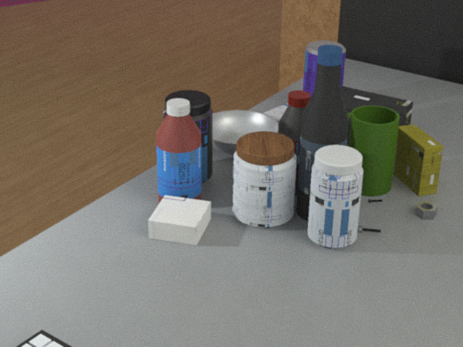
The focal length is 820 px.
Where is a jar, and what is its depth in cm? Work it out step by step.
Location: (264, 179)
Edges: (262, 228), (266, 132)
Apparent span = sqrt((266 - 262)^2 + (228 - 132)^2) = 96 px
Physical span: about 12.5 cm
Distance from the camera = focal length * physical span / apparent span = 820 * 12.5 / 96 = 106.8 cm
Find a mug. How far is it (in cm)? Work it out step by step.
Location: (375, 146)
Edges: (373, 105), (373, 196)
Apparent span = 196 - 105 = 91 px
Physical span: about 12.7 cm
Distance from the camera = focal length * physical span / apparent span = 820 * 12.7 / 91 = 114.4 cm
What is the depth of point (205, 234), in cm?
105.4
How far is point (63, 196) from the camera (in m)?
2.663
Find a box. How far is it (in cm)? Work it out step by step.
Location: (417, 160)
Edges: (414, 192), (421, 130)
Apparent span = sqrt((421 - 414)^2 + (192 - 130)^2) = 62 px
Physical span: about 8.9 cm
Distance from the camera = focal length * physical span / apparent span = 820 * 8.9 / 62 = 117.7 cm
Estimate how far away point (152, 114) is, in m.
3.256
